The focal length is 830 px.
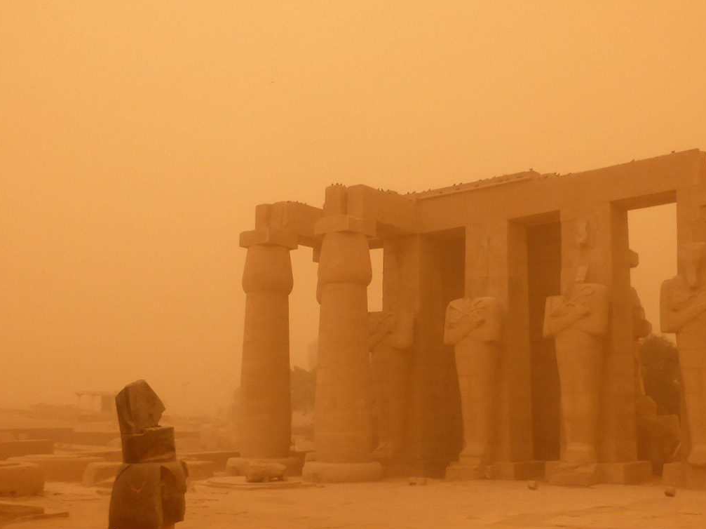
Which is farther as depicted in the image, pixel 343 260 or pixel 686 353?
pixel 343 260

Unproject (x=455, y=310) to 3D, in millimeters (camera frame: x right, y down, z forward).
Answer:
(1735, 779, 13957)

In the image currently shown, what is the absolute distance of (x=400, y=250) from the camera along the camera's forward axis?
53.8ft

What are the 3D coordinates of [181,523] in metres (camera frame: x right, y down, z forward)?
(-1.62, 2.44, 7.83)

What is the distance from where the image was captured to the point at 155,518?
5.27m

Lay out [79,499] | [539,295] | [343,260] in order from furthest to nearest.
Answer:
1. [539,295]
2. [343,260]
3. [79,499]

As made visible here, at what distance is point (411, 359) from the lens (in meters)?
15.5

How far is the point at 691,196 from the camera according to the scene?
41.0 feet

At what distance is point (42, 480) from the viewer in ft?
31.9

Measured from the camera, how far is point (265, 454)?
47.6 feet

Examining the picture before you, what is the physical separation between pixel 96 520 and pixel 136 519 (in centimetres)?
272

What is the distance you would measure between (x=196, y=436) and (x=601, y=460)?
1472 centimetres

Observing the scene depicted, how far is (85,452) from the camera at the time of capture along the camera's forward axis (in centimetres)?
1680

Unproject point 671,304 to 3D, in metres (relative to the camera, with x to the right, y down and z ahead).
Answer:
(4.63, 0.57, 11.82)

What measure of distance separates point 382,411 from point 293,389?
2798cm

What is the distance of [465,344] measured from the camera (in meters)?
13.8

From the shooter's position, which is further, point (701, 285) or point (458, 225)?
point (458, 225)

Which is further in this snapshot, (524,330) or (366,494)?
(524,330)

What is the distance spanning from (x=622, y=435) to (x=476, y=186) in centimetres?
524

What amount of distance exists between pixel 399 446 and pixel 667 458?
16.4ft

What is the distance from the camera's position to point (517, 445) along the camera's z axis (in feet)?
45.9

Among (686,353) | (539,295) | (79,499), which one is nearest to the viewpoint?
(79,499)

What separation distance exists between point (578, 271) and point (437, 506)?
17.7ft
